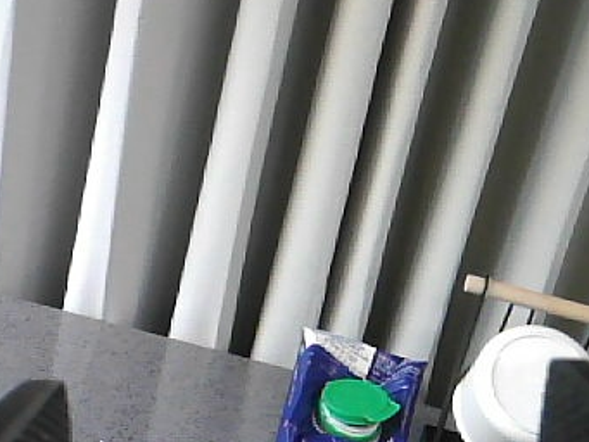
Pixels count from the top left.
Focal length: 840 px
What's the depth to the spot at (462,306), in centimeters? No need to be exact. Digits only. 80
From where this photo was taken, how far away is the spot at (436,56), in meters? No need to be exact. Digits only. 0.76
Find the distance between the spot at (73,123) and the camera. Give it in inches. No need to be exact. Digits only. 32
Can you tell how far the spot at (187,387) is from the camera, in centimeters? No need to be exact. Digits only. 76
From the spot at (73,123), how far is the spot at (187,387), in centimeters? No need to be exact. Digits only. 28
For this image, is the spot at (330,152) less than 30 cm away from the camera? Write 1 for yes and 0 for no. 0
